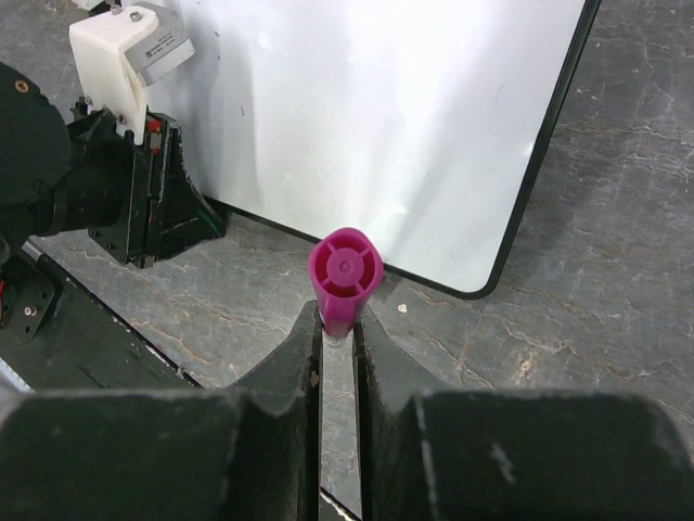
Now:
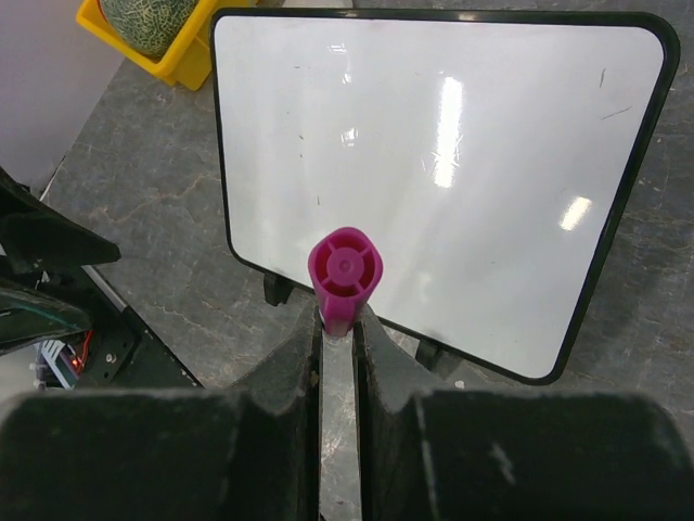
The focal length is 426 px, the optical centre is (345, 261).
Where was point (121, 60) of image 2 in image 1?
out of view
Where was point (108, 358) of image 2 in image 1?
[27, 311]
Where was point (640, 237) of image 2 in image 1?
[576, 148]
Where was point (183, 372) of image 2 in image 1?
[115, 319]
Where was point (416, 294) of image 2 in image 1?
[354, 218]
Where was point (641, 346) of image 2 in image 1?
[575, 257]
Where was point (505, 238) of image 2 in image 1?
[443, 150]
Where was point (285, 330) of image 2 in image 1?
[221, 266]
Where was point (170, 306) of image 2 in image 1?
[92, 250]
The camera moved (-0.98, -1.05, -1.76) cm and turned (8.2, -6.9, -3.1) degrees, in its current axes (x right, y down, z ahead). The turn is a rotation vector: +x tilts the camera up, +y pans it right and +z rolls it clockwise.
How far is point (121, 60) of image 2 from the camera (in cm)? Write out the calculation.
Match in image 1: out of view, so can't triangulate
Estimated depth: about 63.0 cm
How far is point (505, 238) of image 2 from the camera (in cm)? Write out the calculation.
Match in image 1: (443, 150)
Lens distortion: small
With the camera's turn undone = (443, 150) rotated by (-8.2, 6.9, 3.1) degrees = (500, 217)
Disparity in y = 217 - 238 = -21 px
Pixels from centre = 217 - 261 = -44 px
Depth = (focal length * move down - pixels from centre * move ahead) / disparity = (426 * (-1.05) - (-44) * (-1.76)) / (-21) = (-447.3 - 77.44) / (-21) = -524.74 / (-21) = 25.0 cm
